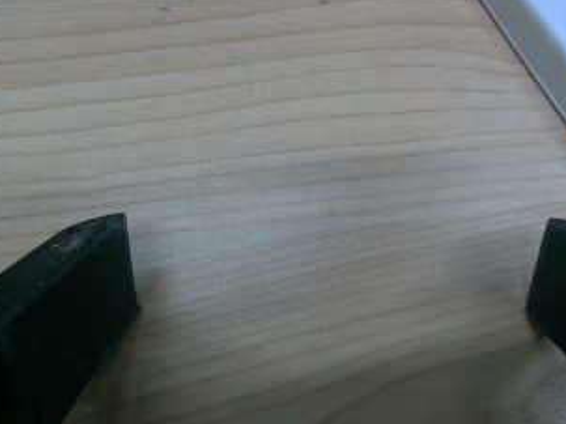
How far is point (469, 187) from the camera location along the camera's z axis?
0.108 metres

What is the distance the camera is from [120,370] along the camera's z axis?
0.090 meters

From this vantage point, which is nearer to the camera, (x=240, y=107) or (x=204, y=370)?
(x=204, y=370)

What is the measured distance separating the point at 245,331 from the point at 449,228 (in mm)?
57

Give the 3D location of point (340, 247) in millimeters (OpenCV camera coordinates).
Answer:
(15, 9, 102)

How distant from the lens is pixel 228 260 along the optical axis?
10.1 centimetres

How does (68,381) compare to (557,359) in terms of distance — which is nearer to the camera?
(68,381)

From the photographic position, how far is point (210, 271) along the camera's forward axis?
0.100m

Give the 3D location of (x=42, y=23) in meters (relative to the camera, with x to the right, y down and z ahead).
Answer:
(-0.081, -0.063, 0.138)

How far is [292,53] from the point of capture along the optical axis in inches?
5.12

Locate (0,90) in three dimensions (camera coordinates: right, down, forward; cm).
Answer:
(-8.6, -3.7, 12.6)

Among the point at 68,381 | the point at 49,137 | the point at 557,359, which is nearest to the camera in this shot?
the point at 68,381

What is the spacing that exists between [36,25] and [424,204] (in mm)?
138

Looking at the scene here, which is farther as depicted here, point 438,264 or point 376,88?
point 376,88

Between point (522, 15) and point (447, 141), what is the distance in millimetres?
56

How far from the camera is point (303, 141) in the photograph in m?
0.116

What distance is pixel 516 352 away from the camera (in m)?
0.090

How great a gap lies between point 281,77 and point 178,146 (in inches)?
1.52

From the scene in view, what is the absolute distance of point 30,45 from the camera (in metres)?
0.134

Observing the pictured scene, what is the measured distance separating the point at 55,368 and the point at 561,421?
9.9 centimetres

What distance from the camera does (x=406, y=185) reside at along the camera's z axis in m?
0.109

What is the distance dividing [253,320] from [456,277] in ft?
0.165

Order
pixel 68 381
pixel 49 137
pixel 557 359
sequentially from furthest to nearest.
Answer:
pixel 49 137, pixel 557 359, pixel 68 381
